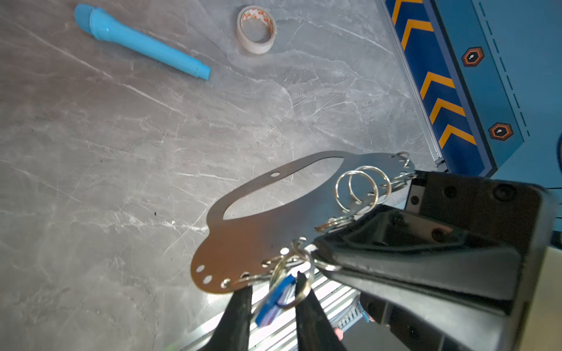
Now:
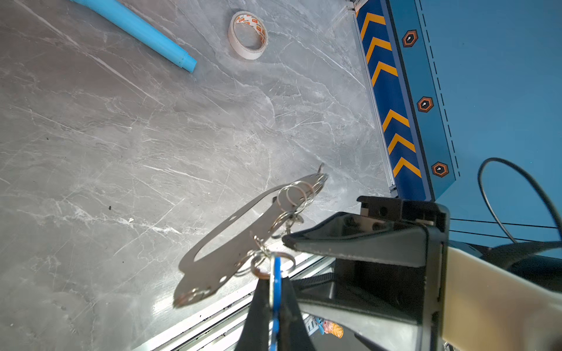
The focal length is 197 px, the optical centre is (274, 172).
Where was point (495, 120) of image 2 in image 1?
out of view
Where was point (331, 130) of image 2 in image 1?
[356, 109]
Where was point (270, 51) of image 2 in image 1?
[280, 39]
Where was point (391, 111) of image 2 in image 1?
[429, 74]
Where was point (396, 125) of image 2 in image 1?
[438, 88]
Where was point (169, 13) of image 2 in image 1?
[180, 28]
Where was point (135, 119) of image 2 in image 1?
[165, 133]
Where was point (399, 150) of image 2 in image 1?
[444, 117]
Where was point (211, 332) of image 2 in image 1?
hidden
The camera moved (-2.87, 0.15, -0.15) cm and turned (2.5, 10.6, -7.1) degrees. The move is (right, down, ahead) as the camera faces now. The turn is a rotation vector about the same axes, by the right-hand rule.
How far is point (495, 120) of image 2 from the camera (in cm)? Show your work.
Same point in image 1: out of view, so can't triangulate
Depth ≈ 50.2 cm
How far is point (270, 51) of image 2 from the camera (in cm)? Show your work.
Same point in image 1: (280, 39)
Lens distortion: small, but non-square pixels can throw off triangulation
Depth ≈ 50.4 cm
